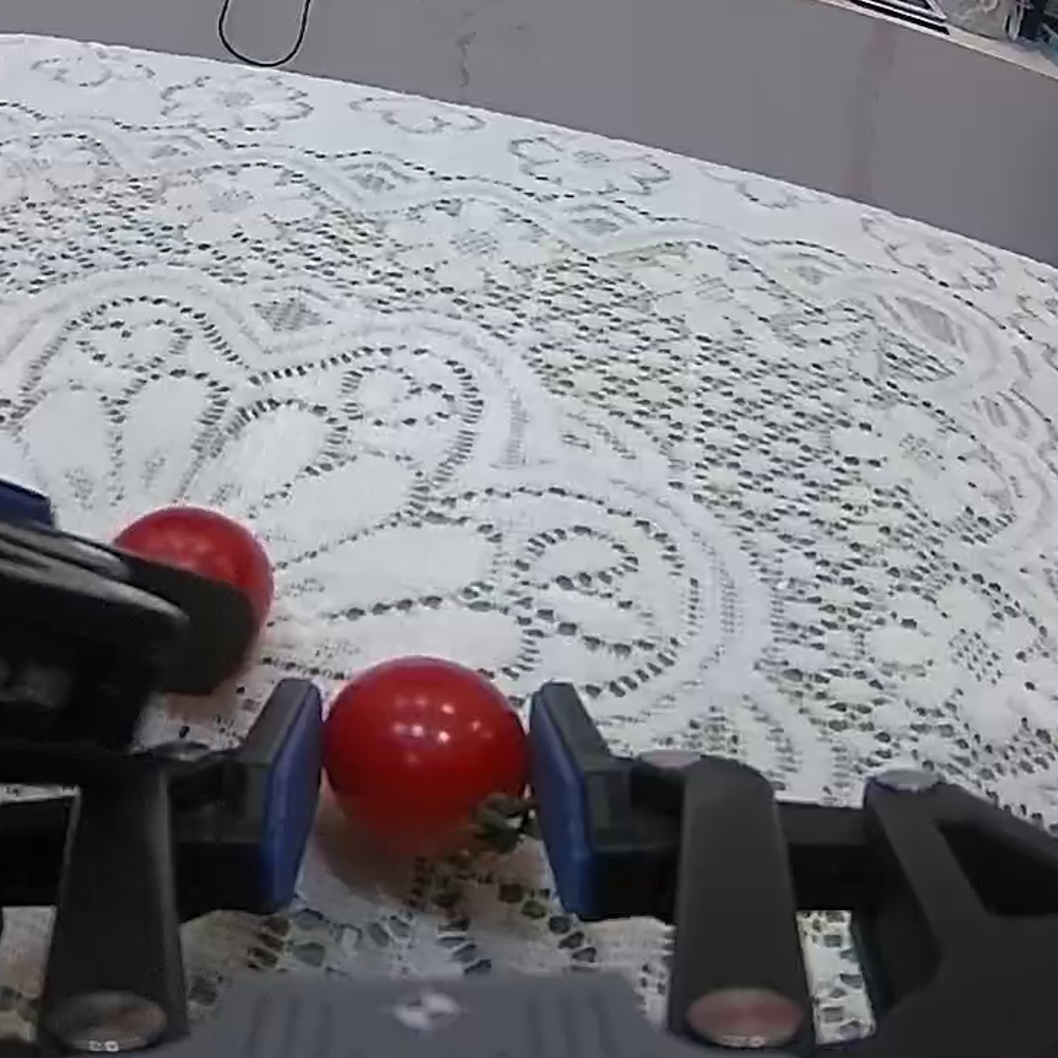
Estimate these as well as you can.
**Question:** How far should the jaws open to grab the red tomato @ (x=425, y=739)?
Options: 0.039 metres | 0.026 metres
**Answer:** 0.026 metres

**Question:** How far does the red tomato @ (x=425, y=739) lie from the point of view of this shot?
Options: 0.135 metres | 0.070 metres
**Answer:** 0.135 metres

